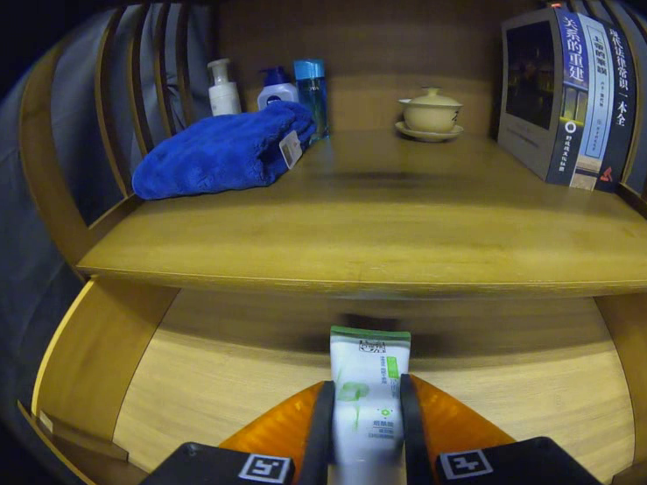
> Find the depth of point [209, 343]. Measure in centimeters. No need to be exact. Just the number.
27
> Let me know the depth of the folded blue towel. Measure in centimeters. No need to be exact. Just the number.
24
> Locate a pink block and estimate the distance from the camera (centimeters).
not in this picture
> Find the distance between point [463, 422] and the camera. Measure in centimeters. No need to be exact. Just the number.
8
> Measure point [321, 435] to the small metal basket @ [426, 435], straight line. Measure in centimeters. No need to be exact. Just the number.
not in view
